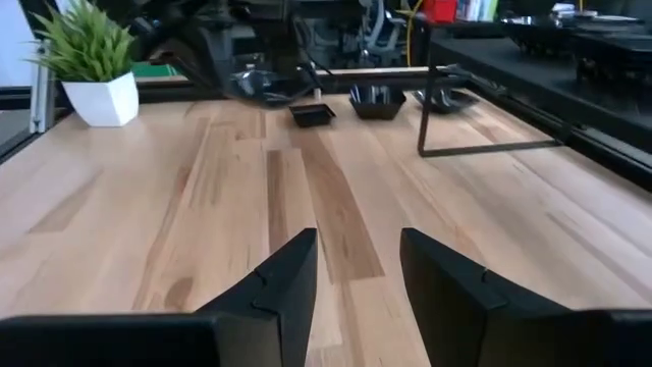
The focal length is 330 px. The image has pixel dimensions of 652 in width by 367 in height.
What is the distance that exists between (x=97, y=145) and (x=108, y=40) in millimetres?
138

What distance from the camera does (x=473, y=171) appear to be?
1.297 feet

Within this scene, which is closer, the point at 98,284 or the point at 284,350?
the point at 284,350

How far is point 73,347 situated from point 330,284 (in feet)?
0.731

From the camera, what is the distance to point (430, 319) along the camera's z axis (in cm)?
8.3

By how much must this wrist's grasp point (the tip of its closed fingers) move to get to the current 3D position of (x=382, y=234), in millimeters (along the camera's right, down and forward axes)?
(32, 24, 190)

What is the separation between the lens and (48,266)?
0.261 m

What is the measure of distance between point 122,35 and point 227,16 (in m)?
0.202

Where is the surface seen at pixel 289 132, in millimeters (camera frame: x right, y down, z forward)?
(-66, -81, 484)

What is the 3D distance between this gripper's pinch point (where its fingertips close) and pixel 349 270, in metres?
0.161

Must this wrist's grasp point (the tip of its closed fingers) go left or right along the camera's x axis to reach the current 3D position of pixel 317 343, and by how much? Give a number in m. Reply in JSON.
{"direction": "left", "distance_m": 0.022}

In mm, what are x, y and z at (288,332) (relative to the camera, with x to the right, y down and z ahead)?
(-9, 29, 66)

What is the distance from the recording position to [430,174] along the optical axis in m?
0.390

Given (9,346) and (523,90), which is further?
(523,90)

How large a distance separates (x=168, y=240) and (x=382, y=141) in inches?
11.62

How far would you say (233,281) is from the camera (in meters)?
0.252

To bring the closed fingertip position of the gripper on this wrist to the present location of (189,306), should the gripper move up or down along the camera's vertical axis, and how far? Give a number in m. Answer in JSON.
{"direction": "down", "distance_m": 0.064}

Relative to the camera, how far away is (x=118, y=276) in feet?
0.832

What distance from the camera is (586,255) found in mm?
279

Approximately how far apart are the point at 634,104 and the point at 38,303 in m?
0.403

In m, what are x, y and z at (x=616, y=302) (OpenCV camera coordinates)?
(0.203, 0.083, 0.239)

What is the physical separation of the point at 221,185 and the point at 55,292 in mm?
167

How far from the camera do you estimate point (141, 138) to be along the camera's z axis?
0.464 metres

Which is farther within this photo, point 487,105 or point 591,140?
point 487,105

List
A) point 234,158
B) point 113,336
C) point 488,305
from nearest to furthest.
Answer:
point 113,336 < point 488,305 < point 234,158

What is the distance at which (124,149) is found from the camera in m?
0.433

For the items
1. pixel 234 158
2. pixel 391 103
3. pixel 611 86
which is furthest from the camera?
pixel 391 103
